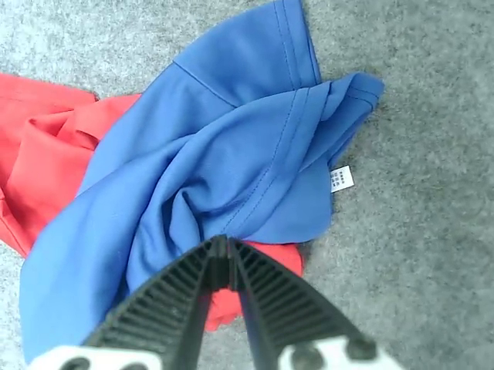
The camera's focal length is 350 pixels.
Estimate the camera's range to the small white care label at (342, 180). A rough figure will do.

9 inches

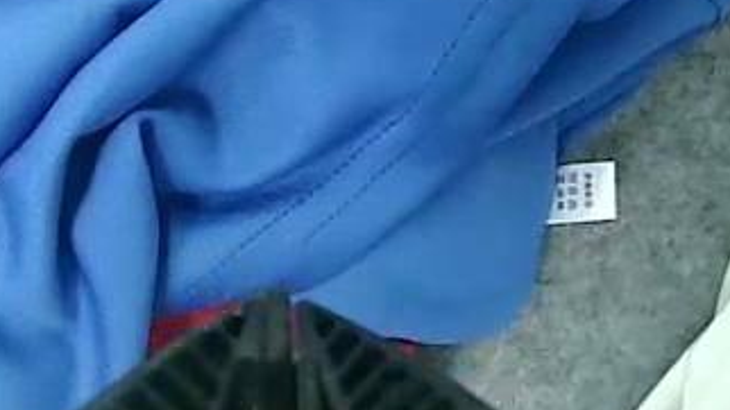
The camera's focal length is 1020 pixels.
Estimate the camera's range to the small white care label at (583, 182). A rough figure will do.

9 inches

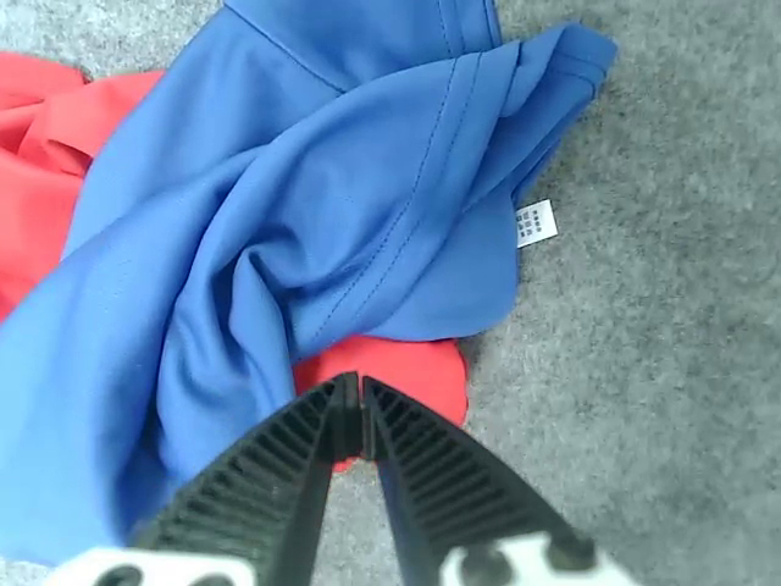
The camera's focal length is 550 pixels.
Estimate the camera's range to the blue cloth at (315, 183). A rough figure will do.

7 inches

